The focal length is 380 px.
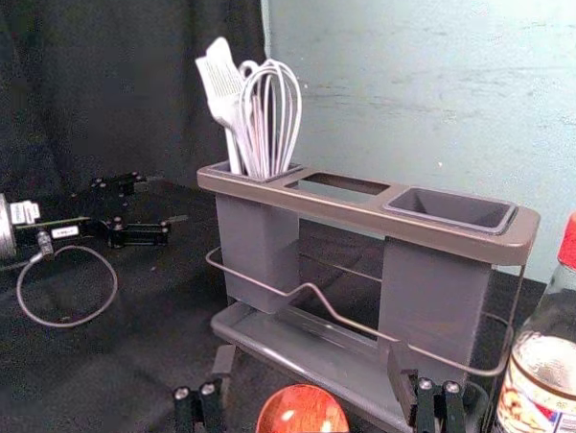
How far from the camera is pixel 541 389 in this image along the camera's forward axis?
0.198m

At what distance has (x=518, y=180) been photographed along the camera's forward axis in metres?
0.681

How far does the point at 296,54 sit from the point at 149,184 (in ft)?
1.877

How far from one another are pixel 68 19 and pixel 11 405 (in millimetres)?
647

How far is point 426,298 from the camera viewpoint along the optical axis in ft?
0.725

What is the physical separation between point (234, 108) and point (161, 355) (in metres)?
0.225

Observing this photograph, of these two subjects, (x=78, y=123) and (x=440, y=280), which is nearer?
(x=440, y=280)

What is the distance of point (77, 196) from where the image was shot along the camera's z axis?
37.0 cm

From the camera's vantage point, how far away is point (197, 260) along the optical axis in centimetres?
49.8

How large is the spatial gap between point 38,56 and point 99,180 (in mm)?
425

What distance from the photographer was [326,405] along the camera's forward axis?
9.84 inches

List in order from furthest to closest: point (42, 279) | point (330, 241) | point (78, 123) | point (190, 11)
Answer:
point (190, 11)
point (78, 123)
point (330, 241)
point (42, 279)

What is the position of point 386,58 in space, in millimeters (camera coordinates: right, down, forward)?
(195, -312, 742)

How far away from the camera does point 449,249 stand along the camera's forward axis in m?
0.194

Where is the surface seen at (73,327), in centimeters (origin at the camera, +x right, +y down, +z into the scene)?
(-21.5, 11.1, 37.4)

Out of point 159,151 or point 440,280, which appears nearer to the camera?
point 440,280

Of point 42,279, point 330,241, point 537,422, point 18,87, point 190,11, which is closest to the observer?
point 537,422

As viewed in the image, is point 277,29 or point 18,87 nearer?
point 18,87

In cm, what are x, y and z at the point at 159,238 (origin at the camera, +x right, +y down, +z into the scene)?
(-12.5, 2.2, 36.7)

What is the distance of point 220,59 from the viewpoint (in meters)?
0.281

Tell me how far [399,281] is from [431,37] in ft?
2.009

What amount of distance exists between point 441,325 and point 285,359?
135mm

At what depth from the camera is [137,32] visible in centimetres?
74.0
